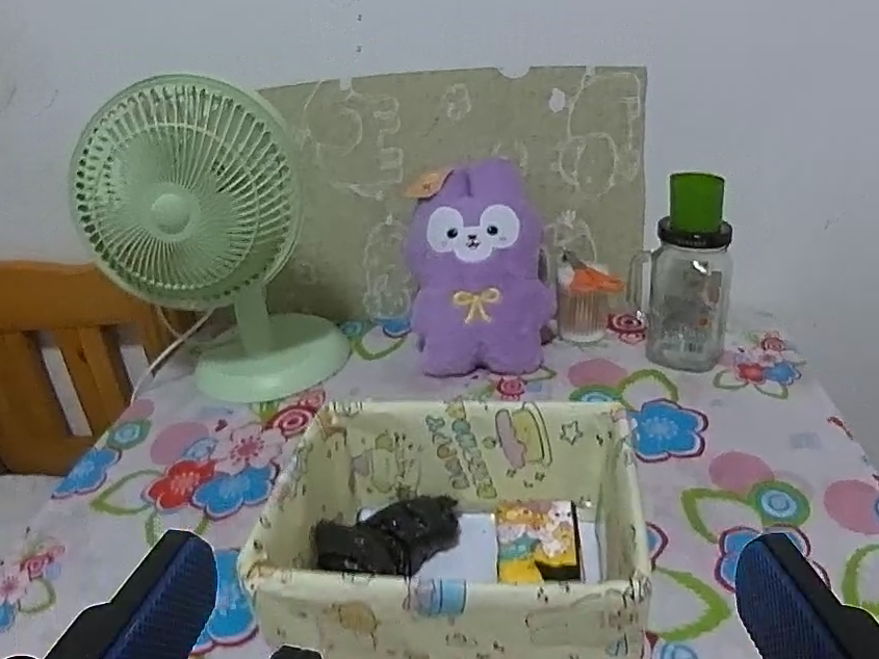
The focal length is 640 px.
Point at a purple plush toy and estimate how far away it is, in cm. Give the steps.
Pixel: (482, 308)
Endpoints: (411, 272), (537, 263)
Span in pixels = sqrt((537 - 411)**2 + (272 - 263)**2) = 126 px
Real span ~ 12.5 cm
Depth = focal length * real span / span in pixels = 640 * 12.5 / 126 = 63.5 cm
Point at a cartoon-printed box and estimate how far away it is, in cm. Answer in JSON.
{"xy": [447, 636], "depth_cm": 28.2}
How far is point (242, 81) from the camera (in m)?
0.64
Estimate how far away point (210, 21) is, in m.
0.60
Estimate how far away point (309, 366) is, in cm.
63.9
